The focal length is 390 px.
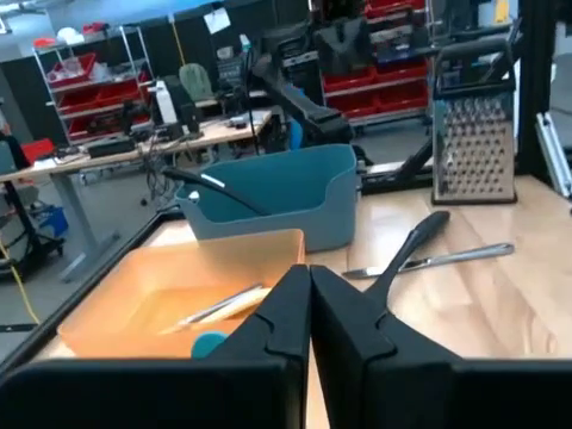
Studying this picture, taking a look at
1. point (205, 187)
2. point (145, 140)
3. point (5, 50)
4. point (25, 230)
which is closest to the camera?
point (205, 187)

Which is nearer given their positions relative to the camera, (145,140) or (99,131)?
(145,140)

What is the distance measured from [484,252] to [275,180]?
35.8cm

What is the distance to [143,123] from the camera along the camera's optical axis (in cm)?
314.0

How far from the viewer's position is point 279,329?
68mm

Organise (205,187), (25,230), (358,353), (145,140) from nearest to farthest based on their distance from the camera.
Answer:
(358,353) < (205,187) < (145,140) < (25,230)

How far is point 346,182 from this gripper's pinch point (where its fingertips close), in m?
0.460

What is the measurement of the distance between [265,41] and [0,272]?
307.0cm

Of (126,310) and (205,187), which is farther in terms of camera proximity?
(205,187)

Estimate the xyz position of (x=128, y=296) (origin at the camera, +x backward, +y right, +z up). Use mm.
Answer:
(-533, -222, -115)

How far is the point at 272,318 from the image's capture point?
7.2 cm

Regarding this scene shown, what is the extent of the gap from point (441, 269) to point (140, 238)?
55.6 centimetres

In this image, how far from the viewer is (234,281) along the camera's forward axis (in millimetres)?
555

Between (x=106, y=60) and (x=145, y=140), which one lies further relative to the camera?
(x=106, y=60)

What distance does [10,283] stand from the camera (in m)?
2.879

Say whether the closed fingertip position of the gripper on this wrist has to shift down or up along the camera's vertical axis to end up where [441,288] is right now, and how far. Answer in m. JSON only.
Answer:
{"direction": "down", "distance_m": 0.068}

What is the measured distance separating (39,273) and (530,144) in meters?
3.340

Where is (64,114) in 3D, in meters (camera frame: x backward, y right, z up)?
(-4.900, -2.870, 1.291)

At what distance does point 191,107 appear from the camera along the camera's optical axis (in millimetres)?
2948

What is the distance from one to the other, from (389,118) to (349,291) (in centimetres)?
468.1

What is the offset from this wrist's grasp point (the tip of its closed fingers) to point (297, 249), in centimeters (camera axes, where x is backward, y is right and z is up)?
(-41.5, 0.8, -2.8)

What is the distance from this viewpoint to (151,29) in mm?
4775

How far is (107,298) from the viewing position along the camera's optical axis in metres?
0.493

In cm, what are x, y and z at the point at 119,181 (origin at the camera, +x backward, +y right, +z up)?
(-512.4, -224.2, 44.1)

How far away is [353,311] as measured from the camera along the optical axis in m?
0.075

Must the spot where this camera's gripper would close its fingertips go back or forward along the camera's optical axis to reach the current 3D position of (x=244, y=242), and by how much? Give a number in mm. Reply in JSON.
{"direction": "forward", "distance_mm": 425}

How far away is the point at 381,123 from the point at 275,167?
4.120m
